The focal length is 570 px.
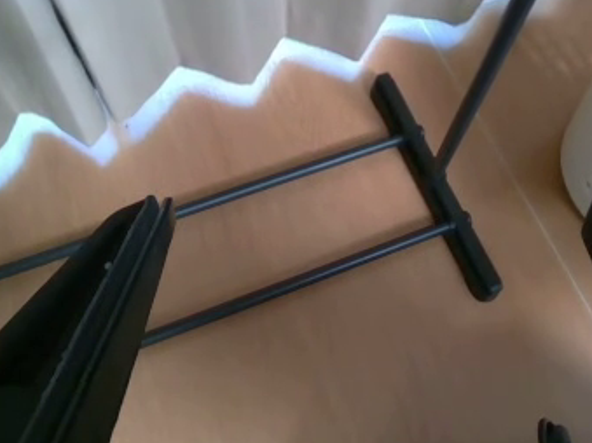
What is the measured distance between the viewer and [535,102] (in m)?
0.983

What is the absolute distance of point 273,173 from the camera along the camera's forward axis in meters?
0.920

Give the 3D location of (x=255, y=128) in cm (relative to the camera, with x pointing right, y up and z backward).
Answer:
(-6.6, 15.4, -95.5)

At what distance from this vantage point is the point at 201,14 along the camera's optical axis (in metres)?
0.811

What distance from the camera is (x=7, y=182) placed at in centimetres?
90.9

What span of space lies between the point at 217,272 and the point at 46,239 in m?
0.259

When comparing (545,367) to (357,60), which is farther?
(357,60)

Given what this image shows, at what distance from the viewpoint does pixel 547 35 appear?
3.433 feet

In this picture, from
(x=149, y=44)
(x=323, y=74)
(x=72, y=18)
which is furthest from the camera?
(x=323, y=74)

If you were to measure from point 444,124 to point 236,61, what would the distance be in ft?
1.168

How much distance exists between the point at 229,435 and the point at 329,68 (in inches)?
24.37

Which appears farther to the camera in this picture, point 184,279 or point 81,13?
point 184,279

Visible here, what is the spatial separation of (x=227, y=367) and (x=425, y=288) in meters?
0.305

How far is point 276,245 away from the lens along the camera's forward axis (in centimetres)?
86.7

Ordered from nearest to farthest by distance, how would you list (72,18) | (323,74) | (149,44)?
(72,18) → (149,44) → (323,74)

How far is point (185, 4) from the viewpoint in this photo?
31.26 inches

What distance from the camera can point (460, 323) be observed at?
81.8cm

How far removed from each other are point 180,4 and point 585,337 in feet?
2.437

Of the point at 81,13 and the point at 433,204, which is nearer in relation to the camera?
the point at 81,13

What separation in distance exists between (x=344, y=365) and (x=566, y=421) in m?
0.316

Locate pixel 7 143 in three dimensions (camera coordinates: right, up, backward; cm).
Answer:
(-44.8, 12.1, -92.5)

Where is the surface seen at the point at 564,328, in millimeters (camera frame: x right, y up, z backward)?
(394, -157, -814)

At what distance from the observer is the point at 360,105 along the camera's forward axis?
97.4 cm
